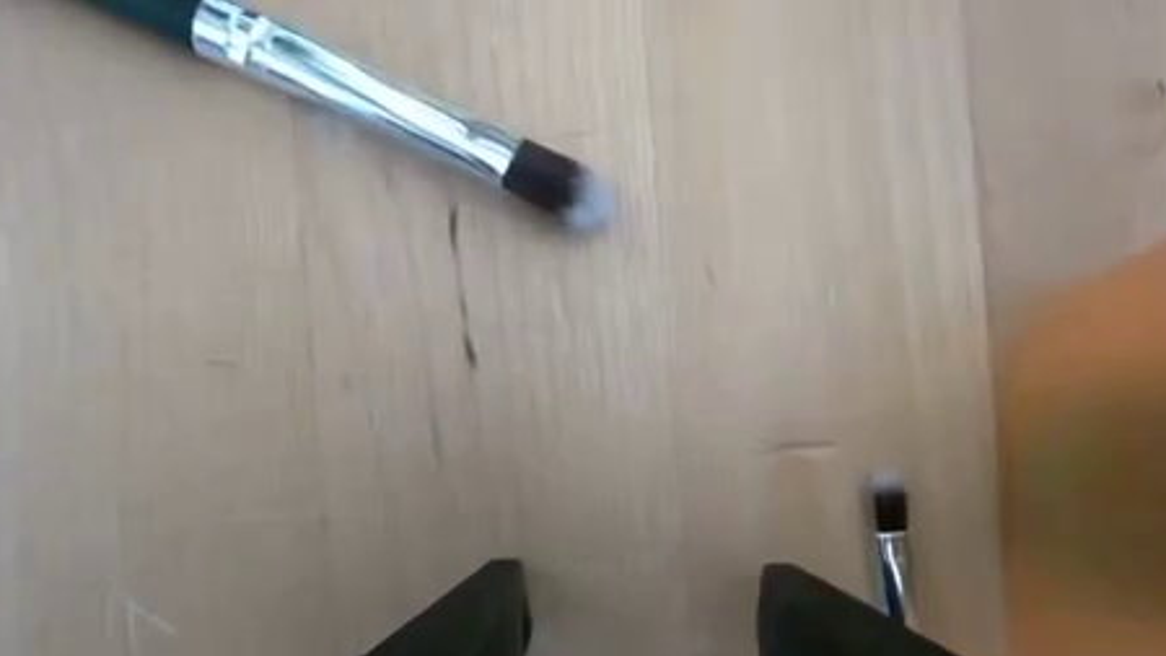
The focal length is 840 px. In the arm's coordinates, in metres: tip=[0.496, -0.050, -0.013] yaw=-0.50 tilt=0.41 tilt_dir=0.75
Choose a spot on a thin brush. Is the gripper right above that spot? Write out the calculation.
Thin brush: at (252, 45)
Spot straight below the gripper: (650, 598)
Error right in the image ≈ -0.048 m
Error up in the image ≈ 0.064 m
Image right, in the arm's axes = (cos(yaw), sin(yaw)) = (cos(-0.50), sin(-0.50)) = (0.878, -0.479)
Image up, in the arm's axes = (-sin(yaw), cos(yaw)) = (0.479, 0.878)
Move = error right × image right + error up × image up = -0.048 × (0.878, -0.479) + 0.064 × (0.479, 0.878) = (-0.011, 0.079) m
Target = tip + move = (0.496, -0.050) + (-0.011, 0.079) = (0.485, 0.029) m
Distance to move = √((-0.011)² + 0.079²) = 0.080 m
Lined up (within 0.02 m)? 0.080 ≥ 0.02, so no
